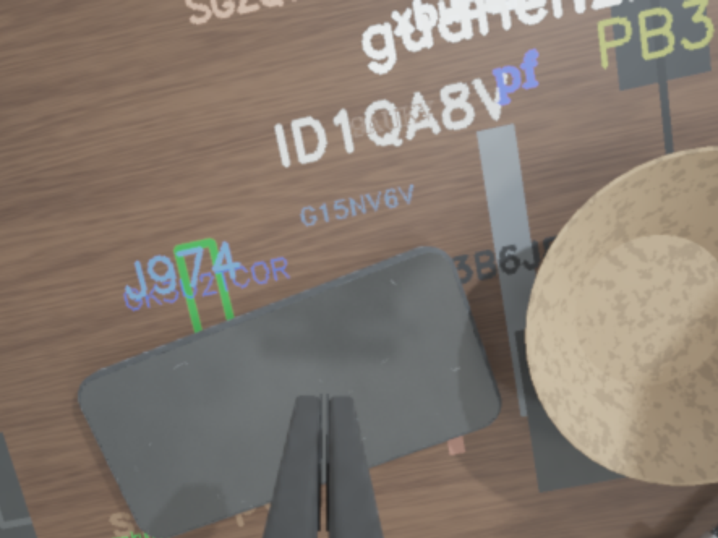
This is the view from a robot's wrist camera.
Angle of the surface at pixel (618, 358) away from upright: 90°
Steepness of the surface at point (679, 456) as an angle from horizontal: 41°
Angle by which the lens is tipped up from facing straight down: 7°
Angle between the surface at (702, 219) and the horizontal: 39°
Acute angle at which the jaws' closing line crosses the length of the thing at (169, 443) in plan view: 22°
